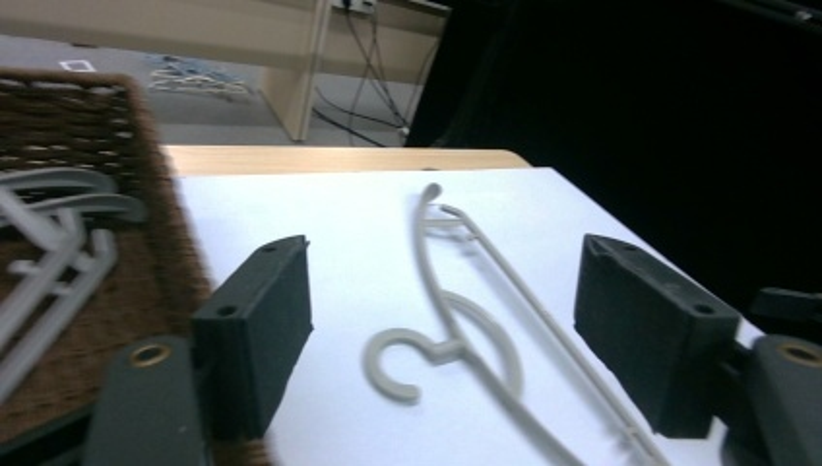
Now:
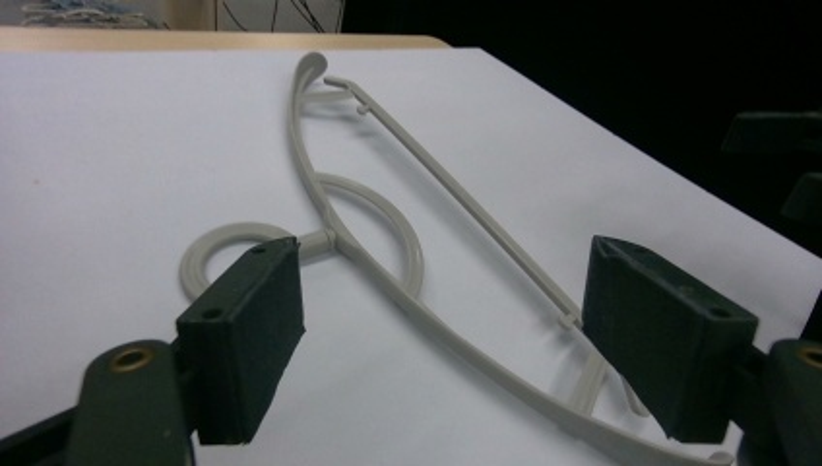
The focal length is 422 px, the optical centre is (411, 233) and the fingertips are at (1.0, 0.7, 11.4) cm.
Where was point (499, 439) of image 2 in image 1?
out of view
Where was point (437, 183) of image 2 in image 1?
[526, 301]
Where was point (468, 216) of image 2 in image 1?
[550, 331]
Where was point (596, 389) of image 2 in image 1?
out of view
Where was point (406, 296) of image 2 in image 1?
[512, 397]
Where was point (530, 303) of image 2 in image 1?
[598, 412]
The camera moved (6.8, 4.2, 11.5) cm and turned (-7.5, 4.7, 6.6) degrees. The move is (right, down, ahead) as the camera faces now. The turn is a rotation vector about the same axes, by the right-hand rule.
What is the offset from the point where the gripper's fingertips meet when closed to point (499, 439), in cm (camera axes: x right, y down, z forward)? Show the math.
Same point in image 1: out of view, so can't triangulate
Depth by eye ≈ 20.5 cm
Right of the camera = (x − centre x) × depth ÷ focal length = (499 − 411) × 20.5 ÷ 422 = 4.3 cm
Down from the camera = (y − centre y) × depth ÷ focal length = (439 − 233) × 20.5 ÷ 422 = 10.0 cm
From the fingertips = (right, down, depth) − fingertips = (4.3, 10.0, 20.5) − (1.0, 0.7, 11.4) = (3.3, 9.3, 9.1) cm
Between the fingers? no
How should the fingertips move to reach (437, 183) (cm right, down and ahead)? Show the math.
Same point in image 1: (526, 301)
Lens distortion: small
Corrected for the turn = (526, 301) rotated by (7.5, -4.7, -6.6) degrees = (492, 233)
Shift in x = 492 − 437 = 55 px
Pixels from centre = 492 − 411 = 81 px
Depth = (focal length × move right − pixels from centre × move ahead) ÷ shift = (422 × 6.8 − 81 × 11.5) ÷ 55 = (2869.6 − 931.5) ÷ 55 = 1938.1 ÷ 55 = 35.2 cm
Right of the camera = (x − centre x) × depth ÷ focal length = (437 − 411) × 35.2 ÷ 422 = 2.2 cm
Down from the camera = (y − centre y) × depth ÷ focal length = (183 − 233) × 35.2 ÷ 422 = -4.2 cm
From the fingertips = (right, down, depth) − fingertips = (2.2, -4.2, 35.2) − (1.0, 0.7, 11.4) = (1.2, -4.9, 23.8) cm
Between the fingers? no
